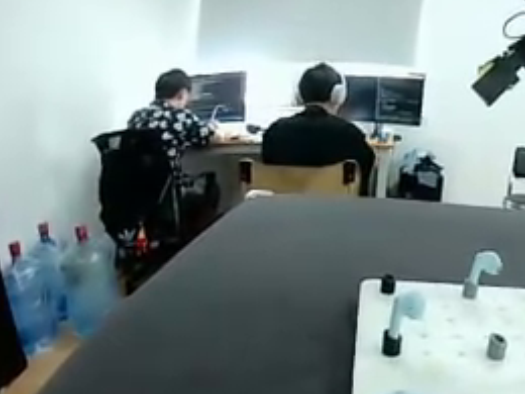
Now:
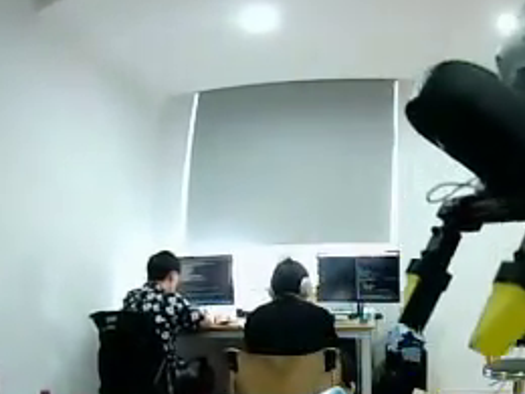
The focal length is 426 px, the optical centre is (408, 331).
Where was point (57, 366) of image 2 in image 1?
[56, 195]
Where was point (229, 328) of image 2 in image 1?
[240, 143]
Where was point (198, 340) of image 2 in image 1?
[207, 156]
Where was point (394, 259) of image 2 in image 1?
[419, 82]
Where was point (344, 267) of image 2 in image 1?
[364, 87]
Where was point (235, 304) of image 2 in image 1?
[246, 120]
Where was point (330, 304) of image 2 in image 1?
[349, 120]
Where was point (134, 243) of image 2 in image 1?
[140, 65]
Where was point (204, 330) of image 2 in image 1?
[214, 145]
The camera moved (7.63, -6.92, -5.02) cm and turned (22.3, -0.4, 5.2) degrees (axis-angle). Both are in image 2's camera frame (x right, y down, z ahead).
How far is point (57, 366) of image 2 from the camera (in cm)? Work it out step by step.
Same point in image 1: (56, 195)
Lens distortion: too large to triangulate
Depth by eye ≈ 173.8 cm
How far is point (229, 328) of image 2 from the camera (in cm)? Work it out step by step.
Same point in image 1: (240, 143)
Lens distortion: too large to triangulate
Depth by eye ≈ 220.8 cm
